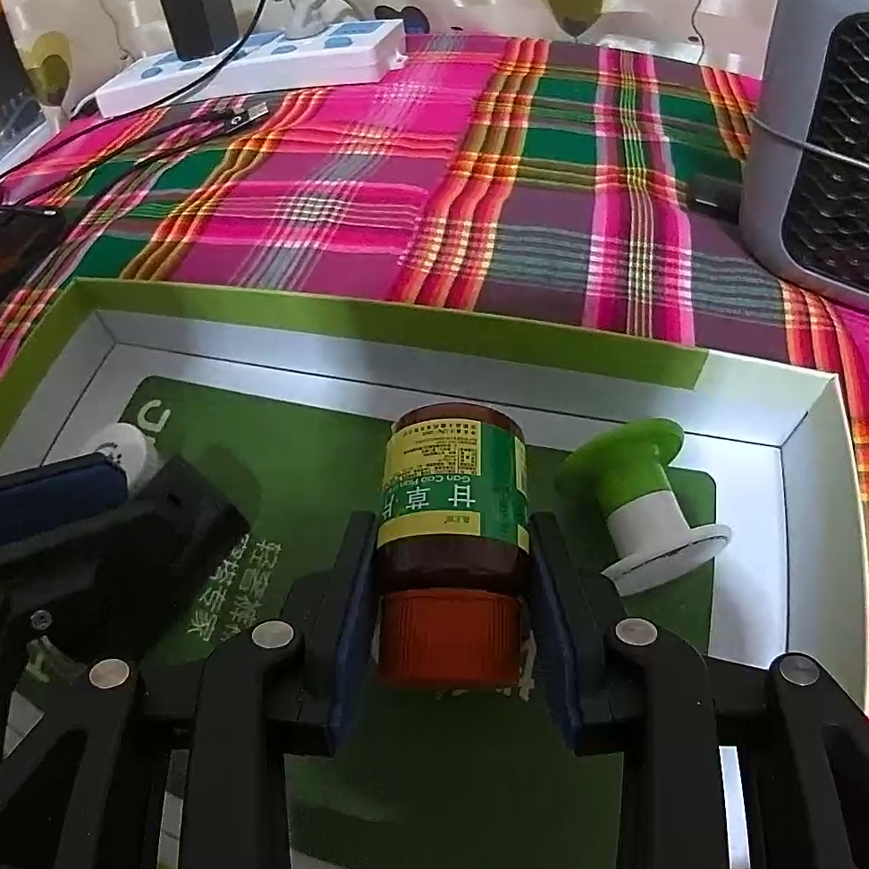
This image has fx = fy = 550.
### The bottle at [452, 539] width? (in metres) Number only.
0.029

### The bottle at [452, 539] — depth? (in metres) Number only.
0.097

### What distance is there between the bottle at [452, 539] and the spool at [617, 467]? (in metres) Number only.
0.041

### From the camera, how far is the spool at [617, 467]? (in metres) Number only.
0.114

